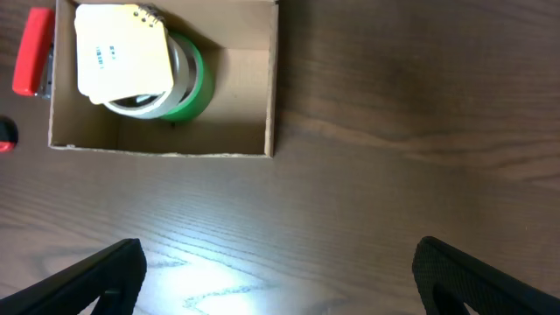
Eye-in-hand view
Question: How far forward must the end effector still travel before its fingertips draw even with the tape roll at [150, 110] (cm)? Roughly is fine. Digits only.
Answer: 19

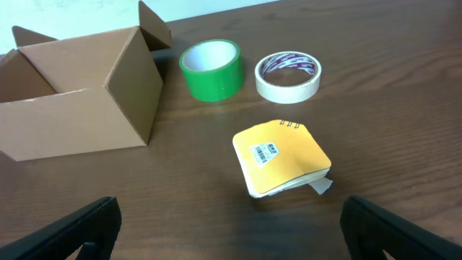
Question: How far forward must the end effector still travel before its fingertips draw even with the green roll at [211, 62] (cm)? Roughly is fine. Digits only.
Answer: 31

